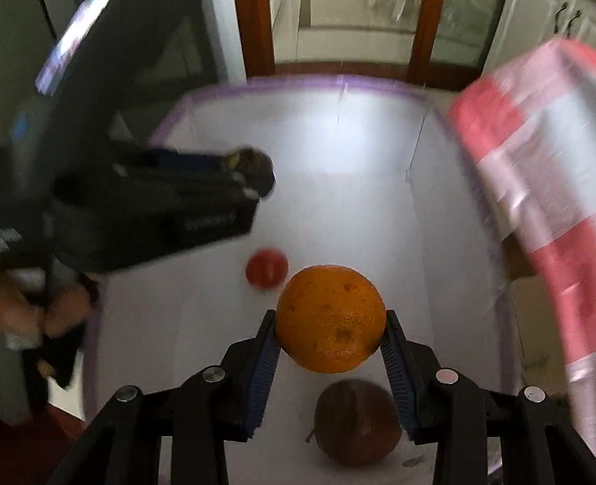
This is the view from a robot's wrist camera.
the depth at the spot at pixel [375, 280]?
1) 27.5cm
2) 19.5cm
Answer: 1
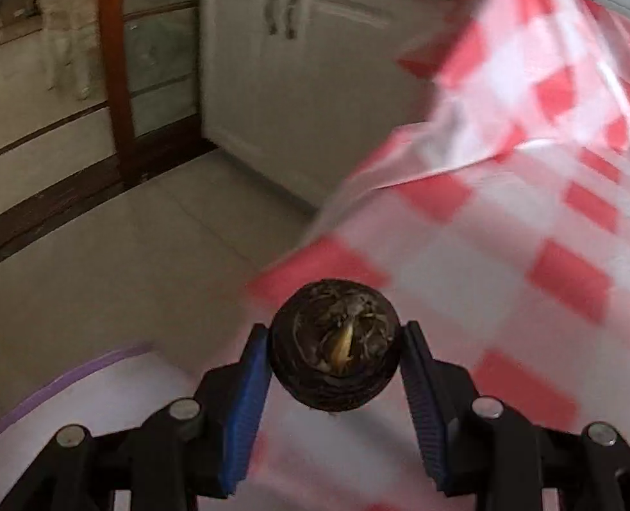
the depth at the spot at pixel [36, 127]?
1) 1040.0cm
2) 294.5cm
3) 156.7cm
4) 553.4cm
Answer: 3
